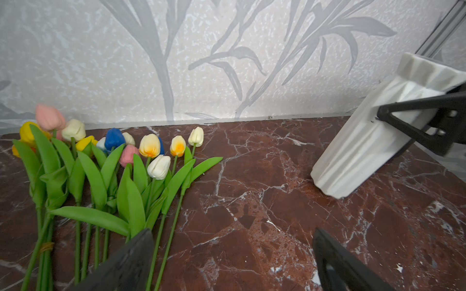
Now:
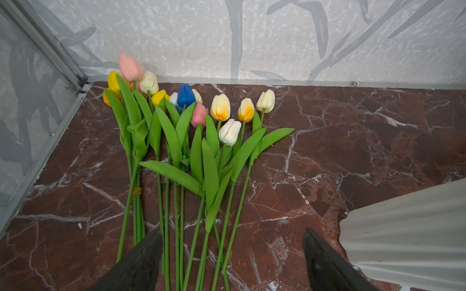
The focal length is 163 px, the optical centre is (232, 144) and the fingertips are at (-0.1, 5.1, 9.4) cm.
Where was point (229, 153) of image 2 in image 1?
[161, 187]
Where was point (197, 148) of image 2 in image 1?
[123, 187]
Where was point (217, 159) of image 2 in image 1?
[144, 194]
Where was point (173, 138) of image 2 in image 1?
[97, 181]
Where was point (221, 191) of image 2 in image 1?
[149, 226]
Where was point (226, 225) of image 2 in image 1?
[155, 261]
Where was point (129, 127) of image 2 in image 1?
[42, 177]
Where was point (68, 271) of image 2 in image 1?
out of view
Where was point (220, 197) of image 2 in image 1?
[147, 232]
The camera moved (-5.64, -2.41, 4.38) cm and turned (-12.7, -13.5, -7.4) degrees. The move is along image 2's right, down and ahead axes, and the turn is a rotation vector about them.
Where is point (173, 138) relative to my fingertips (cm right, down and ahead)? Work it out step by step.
Same point in image 1: (97, 181)
Lens distortion: small
With the camera's turn undone = (97, 181) rotated by (12.7, 13.5, 7.4) degrees = (152, 129)
Shift in x = 152 - 173 = -21 px
Pixels from centre = 152 - 232 = -80 px
Depth = (focal length × move right - pixels from centre × move ahead) / shift = (163 × (-5.64) - (-80) × 4.38) / (-21) = (-919.32 - (-350.4)) / (-21) = -568.92 / (-21) = 27.1 cm
Right of the camera = (x - centre x) × depth / focal length = (173 - 232) × 27.1 / 163 = -9.8 cm
Down from the camera = (y - centre y) × depth / focal length = (138 - 144) × 27.1 / 163 = -1.0 cm
Offset = (right, down, depth) - fingertips = (-9.8, -1.0, 27.1) - (-0.1, 5.1, 9.4) = (-9.7, -6.1, 17.7) cm
Would closing now pinch that exact spot? no
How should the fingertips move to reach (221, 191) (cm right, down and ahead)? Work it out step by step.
Same point in image 1: (149, 226)
Lens distortion: small
With the camera's turn undone = (149, 226) rotated by (12.7, 13.5, 7.4) degrees = (191, 173)
Shift in x = 191 - 221 = -30 px
Pixels from centre = 191 - 232 = -41 px
Depth = (focal length × move right - pixels from centre × move ahead) / shift = (163 × (-5.64) - (-41) × 4.38) / (-30) = (-919.32 - (-179.58)) / (-30) = -739.74 / (-30) = 24.7 cm
Right of the camera ≈ -1.6 cm
Down from the camera ≈ 6.6 cm
Offset = (right, down, depth) - fingertips = (-1.6, 6.6, 24.7) - (-0.1, 5.1, 9.4) = (-1.5, 1.5, 15.3) cm
Would closing now pinch that exact spot? no
